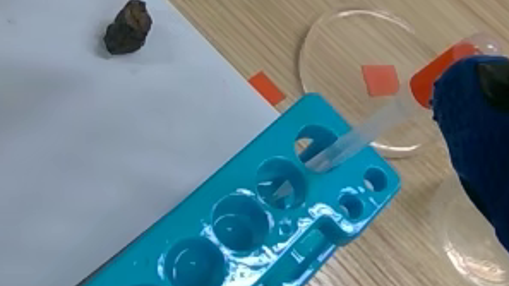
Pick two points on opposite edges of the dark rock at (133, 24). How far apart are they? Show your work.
Actual size ~ 2.7 cm
Edge pixels: (113, 53), (146, 7)
Apparent size = sqrt((146 - 113)**2 + (53 - 7)**2) = 57 px
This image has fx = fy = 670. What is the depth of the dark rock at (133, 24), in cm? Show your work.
Depth = focal length * actual size / apparent size = 670 * 2.7 / 57 = 31.7 cm
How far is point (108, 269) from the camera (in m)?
0.203
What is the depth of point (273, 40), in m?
0.362
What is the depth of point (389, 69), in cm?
37.4
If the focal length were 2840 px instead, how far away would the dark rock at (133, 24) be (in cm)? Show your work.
Depth = focal length * actual size / apparent size = 2840 * 2.7 / 57 = 134.5 cm
